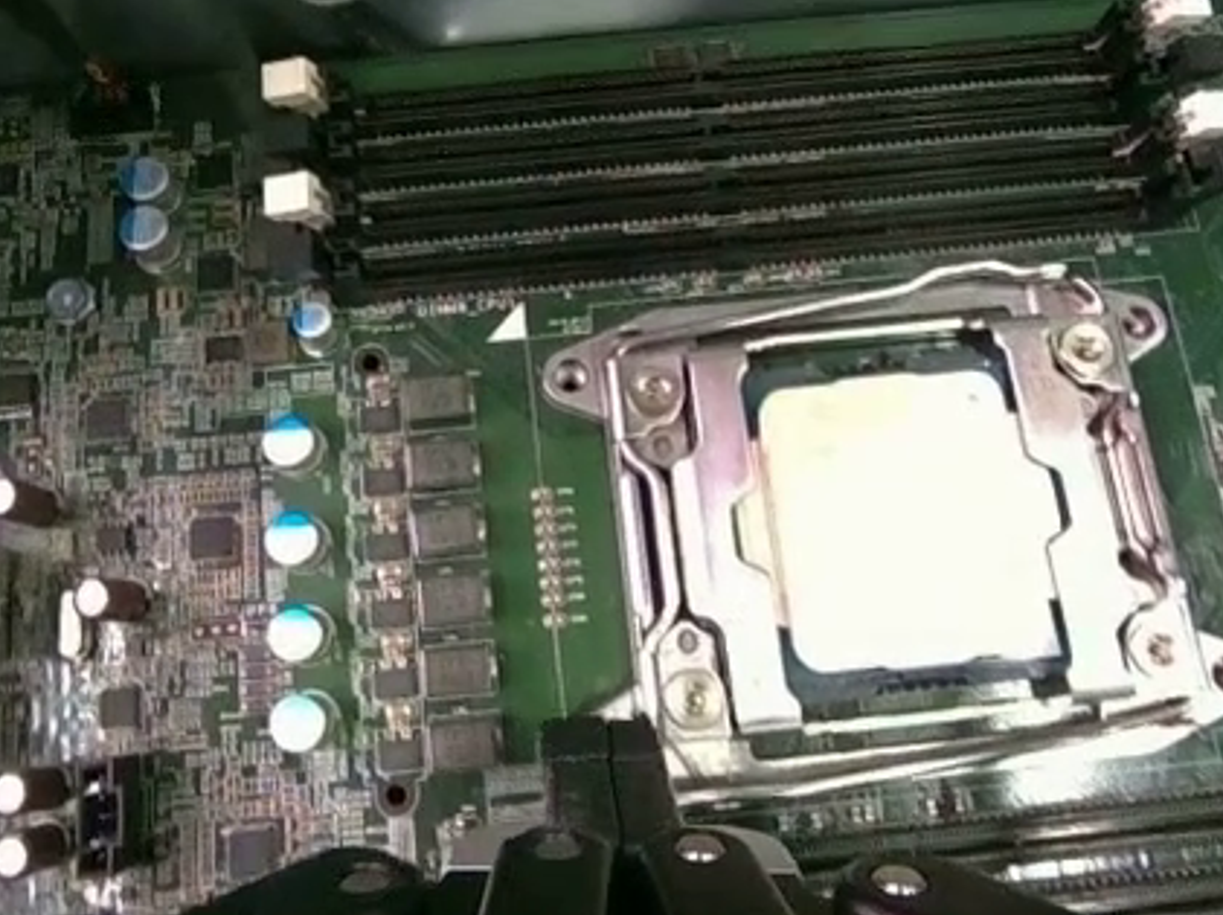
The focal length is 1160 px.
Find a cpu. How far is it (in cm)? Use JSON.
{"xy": [904, 521], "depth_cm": 17.2}
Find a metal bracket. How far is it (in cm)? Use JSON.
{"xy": [1122, 567], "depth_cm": 17.4}
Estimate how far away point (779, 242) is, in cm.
19.2
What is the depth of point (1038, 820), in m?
0.17
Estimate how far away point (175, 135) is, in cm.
20.1
